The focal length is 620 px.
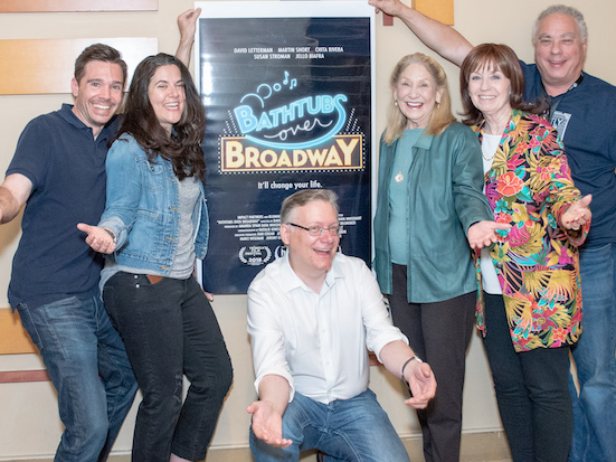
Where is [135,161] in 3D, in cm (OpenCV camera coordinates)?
(-63, -25, 226)

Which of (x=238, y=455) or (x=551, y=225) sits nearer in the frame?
(x=551, y=225)

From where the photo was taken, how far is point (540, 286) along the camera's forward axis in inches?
89.9

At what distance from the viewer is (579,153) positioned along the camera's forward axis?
2.59m

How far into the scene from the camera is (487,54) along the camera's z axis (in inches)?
96.4

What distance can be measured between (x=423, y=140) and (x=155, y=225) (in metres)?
1.10

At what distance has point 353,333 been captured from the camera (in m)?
2.33

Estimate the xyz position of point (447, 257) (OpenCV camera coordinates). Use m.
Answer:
(0.55, 0.11, 2.43)

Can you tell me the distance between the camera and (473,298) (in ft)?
8.14

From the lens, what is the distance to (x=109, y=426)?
2.46 metres

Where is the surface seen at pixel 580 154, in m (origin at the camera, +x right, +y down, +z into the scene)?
(1.14, -0.32, 2.59)

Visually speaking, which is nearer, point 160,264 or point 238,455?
point 160,264

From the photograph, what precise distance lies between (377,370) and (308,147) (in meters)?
1.15

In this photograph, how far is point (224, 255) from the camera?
2.90m

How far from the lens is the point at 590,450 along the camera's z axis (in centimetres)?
275

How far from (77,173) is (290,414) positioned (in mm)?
1162

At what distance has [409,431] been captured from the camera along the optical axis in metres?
3.12

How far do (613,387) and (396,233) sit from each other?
45.9 inches

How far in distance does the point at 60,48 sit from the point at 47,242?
998mm

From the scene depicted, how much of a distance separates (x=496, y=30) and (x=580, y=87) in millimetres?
562

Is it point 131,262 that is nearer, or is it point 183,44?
point 131,262
